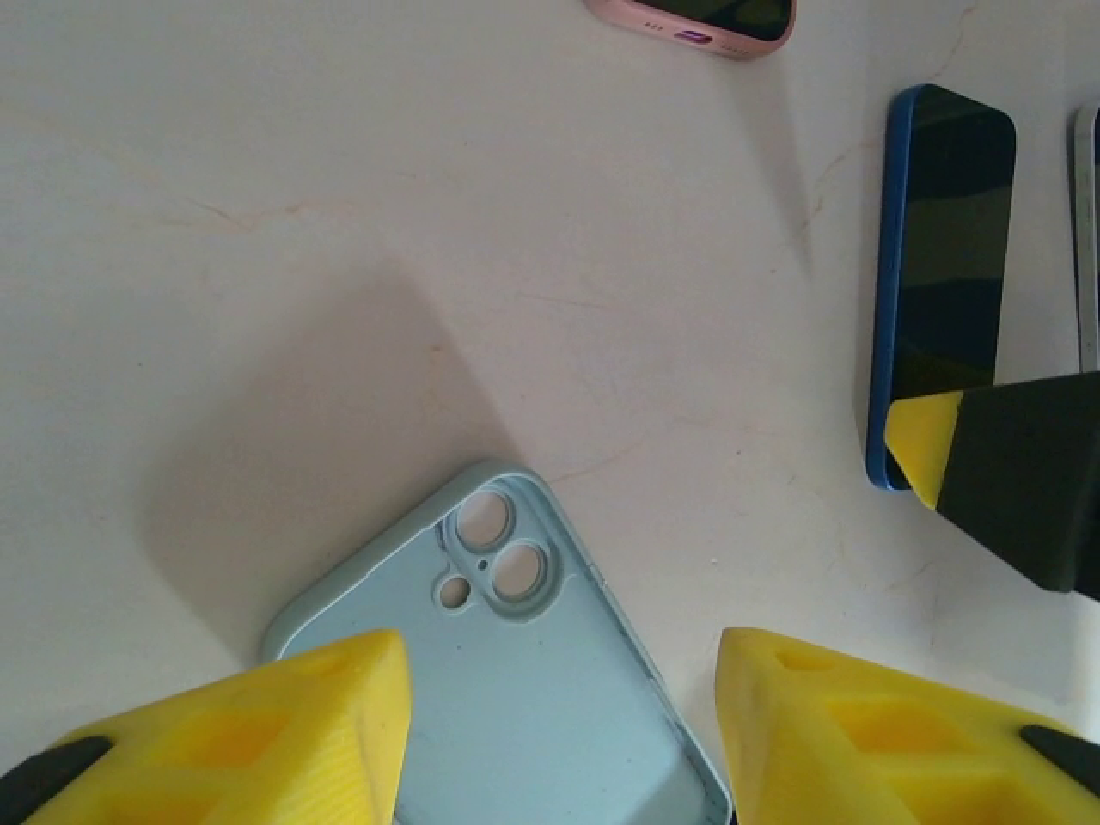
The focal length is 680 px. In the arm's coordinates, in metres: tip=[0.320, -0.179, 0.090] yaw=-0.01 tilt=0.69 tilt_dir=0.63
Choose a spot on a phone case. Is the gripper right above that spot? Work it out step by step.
Phone case: at (547, 722)
Where the gripper would land: (390, 554)
Error right in the image ≈ 0.044 m
Error up in the image ≈ -0.056 m
Image right, in the arm's axes = (cos(yaw), sin(yaw)) = (cos(-0.01), sin(-0.01)) = (1.000, -0.010)
Image up, in the arm's axes = (-sin(yaw), cos(yaw)) = (0.010, 1.000)
Move = error right · image right + error up · image up = 0.044 · (1.000, -0.010) + (-0.056) · (0.010, 1.000) = (0.043, -0.056) m
Goal = tip + move = (0.320, -0.179) + (0.043, -0.056) = (0.363, -0.235) m
Length of the move = √(0.043² + (-0.056)²) = 0.071 m
Lined up (within 0.02 m)? 0.071 ≥ 0.02, so no
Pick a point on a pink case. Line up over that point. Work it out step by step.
Pink case: at (724, 38)
Where the gripper would land: (390, 554)
Error right in the image ≈ 0.096 m
Error up in the image ≈ 0.132 m
Image right, in the arm's axes = (cos(yaw), sin(yaw)) = (cos(-0.01), sin(-0.01)) = (1.000, -0.010)
Image up, in the arm's axes = (-sin(yaw), cos(yaw)) = (0.010, 1.000)
Move = error right · image right + error up · image up = 0.096 · (1.000, -0.010) + 0.132 · (0.010, 1.000) = (0.097, 0.131) m
Goal = tip + move = (0.320, -0.179) + (0.097, 0.131) = (0.417, -0.048) m
Length of the move = √(0.097² + 0.131²) = 0.163 m
Lined up before the move (within 0.02 m)? 0.163 ≥ 0.02, so no
